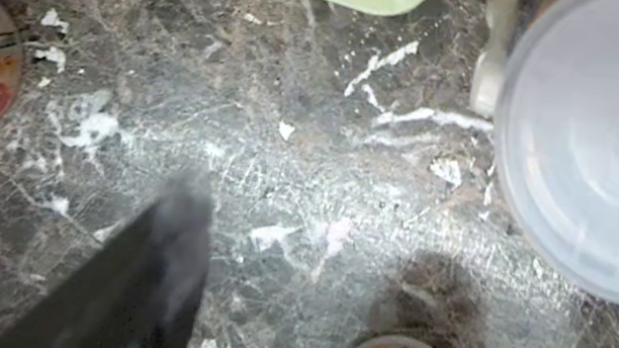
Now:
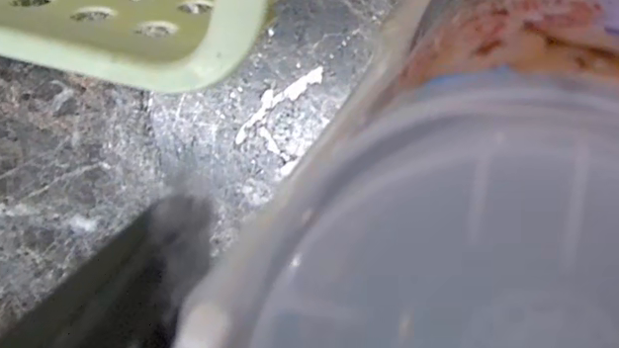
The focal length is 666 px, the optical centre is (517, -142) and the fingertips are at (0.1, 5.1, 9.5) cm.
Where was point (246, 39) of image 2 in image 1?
out of view
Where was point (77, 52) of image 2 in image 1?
out of view
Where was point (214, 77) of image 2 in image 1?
[406, 7]
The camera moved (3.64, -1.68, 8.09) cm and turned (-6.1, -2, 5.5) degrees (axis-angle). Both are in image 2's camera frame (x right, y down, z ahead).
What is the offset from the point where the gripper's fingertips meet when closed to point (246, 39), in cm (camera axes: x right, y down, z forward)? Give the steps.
Same point in image 1: out of view, so can't triangulate
Estimated depth ≈ 13.2 cm
Right of the camera ≈ -5.4 cm
Down from the camera ≈ 3.3 cm
Offset = (right, down, depth) - fingertips = (-5.4, 3.3, 13.2) - (0.1, 5.1, 9.5) = (-5.5, -1.8, 3.7) cm
If I closed now, would that point be between the fingertips? no
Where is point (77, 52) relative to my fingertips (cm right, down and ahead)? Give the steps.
Same point in image 1: out of view, so can't triangulate
Estimated depth ≈ 13.4 cm
Right of the camera ≈ -8.9 cm
Down from the camera ≈ 3.7 cm
Offset = (right, down, depth) - fingertips = (-8.9, 3.7, 13.4) - (0.1, 5.1, 9.5) = (-9.0, -1.4, 3.9) cm
If I closed now, would that point be between the fingertips? no
